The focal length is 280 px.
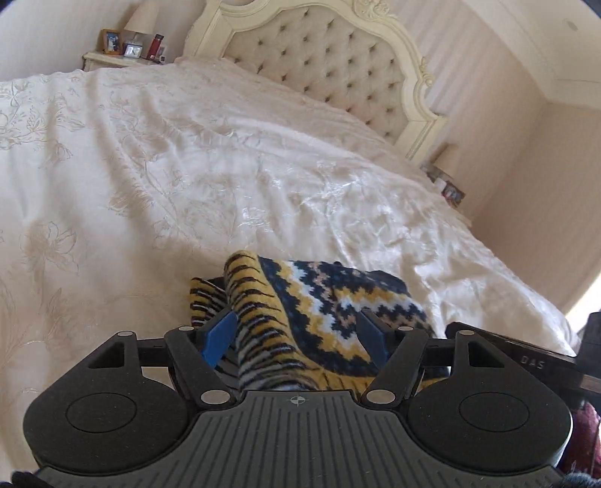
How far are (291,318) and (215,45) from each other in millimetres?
1740

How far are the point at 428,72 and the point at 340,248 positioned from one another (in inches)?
70.70

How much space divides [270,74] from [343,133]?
656 mm

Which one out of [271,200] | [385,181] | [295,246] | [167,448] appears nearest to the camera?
[167,448]

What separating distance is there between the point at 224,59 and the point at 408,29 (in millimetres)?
1202

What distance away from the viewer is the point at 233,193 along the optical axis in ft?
1.200

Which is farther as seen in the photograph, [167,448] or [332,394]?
[332,394]

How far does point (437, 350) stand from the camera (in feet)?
0.276

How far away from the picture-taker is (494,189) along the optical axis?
6.552ft

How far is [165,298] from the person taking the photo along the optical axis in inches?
7.38

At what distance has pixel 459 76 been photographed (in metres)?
1.469

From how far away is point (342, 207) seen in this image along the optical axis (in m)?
0.516

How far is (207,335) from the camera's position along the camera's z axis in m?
0.102

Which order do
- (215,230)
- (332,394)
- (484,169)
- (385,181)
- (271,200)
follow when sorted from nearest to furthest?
1. (332,394)
2. (215,230)
3. (271,200)
4. (385,181)
5. (484,169)

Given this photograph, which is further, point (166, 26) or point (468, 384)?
point (166, 26)

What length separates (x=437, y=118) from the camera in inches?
64.58

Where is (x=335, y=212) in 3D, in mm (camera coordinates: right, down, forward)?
(67, -65, 481)

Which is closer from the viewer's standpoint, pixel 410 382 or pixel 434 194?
pixel 410 382

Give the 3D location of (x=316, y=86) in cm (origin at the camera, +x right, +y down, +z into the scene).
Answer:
(11.8, -99.6, 149.8)

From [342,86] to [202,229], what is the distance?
5.336 feet

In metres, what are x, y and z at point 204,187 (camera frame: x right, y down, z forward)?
(-0.117, -0.080, 0.336)

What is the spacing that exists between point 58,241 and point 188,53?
1.699 meters

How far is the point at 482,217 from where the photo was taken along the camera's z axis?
2055mm
